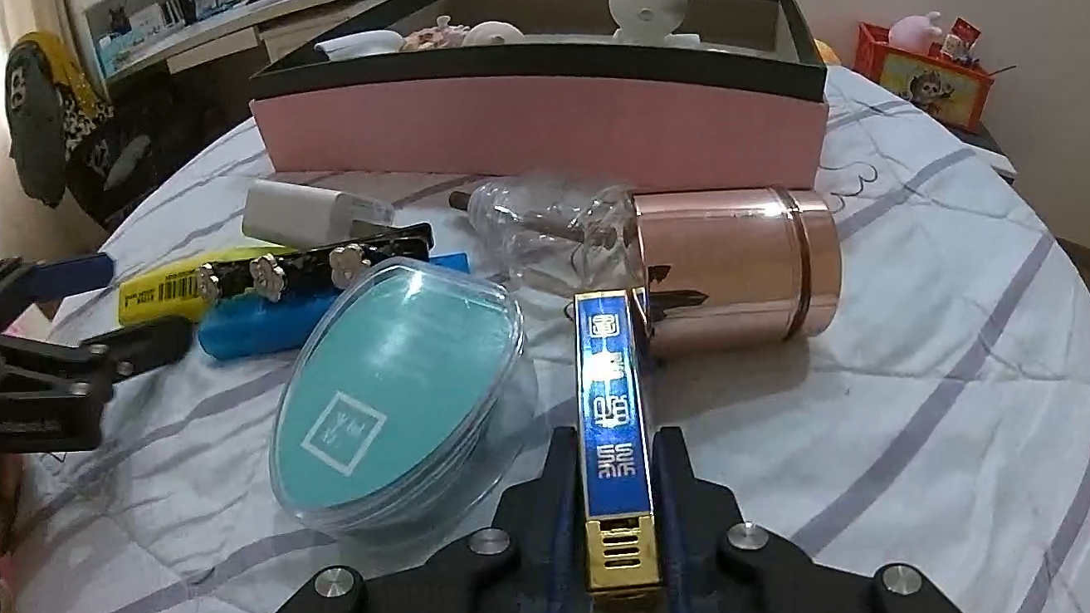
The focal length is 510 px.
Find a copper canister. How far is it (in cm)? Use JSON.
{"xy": [736, 262], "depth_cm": 11.8}
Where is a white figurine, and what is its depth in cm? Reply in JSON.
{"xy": [649, 5], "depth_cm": 23.1}
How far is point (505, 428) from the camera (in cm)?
12.6
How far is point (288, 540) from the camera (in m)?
0.100
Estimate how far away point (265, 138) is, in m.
0.220
